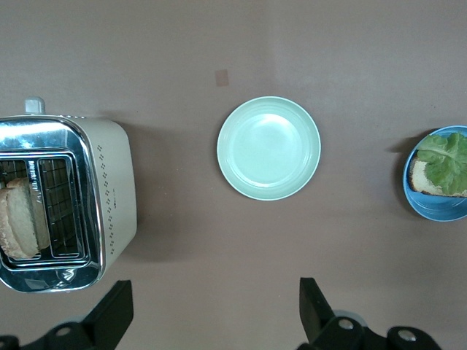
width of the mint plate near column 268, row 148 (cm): 20.1
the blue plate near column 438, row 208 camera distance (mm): 598
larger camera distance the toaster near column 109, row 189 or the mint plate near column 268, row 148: mint plate
